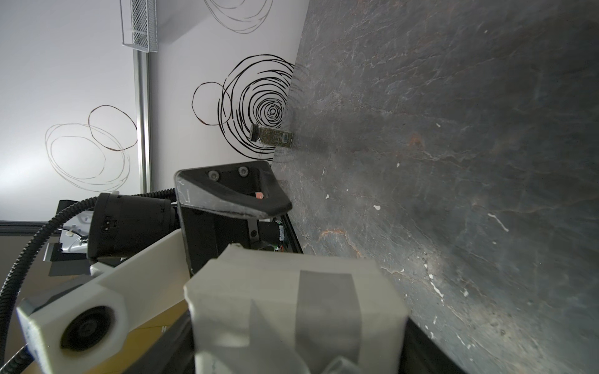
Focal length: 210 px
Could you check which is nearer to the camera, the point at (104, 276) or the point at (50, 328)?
the point at (50, 328)
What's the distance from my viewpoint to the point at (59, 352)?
approx. 101 mm
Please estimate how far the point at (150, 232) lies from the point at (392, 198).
approx. 253 mm
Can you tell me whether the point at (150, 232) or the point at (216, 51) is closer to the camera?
the point at (150, 232)
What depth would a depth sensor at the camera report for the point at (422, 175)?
approx. 208 mm
